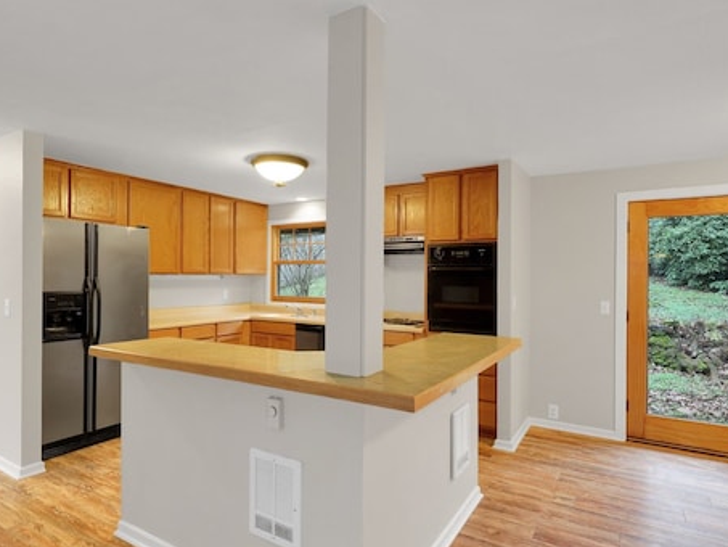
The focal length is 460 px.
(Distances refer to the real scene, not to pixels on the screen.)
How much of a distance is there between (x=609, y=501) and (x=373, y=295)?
7.88ft

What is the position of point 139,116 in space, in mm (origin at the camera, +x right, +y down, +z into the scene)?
(-1365, -947, 2732)

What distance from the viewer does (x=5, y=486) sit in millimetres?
2842

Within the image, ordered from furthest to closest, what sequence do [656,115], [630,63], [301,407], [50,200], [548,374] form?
[548,374] → [50,200] → [656,115] → [630,63] → [301,407]

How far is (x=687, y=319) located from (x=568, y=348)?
92cm

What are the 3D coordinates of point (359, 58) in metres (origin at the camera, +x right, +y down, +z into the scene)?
(-0.02, -0.76, 1.64)

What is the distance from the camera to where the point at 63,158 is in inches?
143

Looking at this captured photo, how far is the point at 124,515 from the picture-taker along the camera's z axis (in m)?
2.35

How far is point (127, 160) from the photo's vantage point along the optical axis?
146 inches

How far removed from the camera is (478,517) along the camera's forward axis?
2.74 metres

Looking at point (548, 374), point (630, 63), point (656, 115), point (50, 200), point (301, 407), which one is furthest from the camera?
point (548, 374)

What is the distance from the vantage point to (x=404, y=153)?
11.8ft

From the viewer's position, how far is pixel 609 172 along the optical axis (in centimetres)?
418

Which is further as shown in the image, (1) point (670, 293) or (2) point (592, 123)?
(1) point (670, 293)

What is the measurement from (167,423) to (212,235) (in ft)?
11.1

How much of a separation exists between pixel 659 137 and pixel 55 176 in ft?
14.9

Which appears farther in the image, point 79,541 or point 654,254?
point 654,254

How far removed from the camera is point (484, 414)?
4.03 meters

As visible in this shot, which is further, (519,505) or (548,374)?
(548,374)

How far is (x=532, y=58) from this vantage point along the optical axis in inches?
82.2

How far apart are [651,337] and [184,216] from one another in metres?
4.58

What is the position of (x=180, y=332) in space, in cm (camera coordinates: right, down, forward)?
(-184, 59, 454)

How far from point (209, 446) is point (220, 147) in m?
2.23
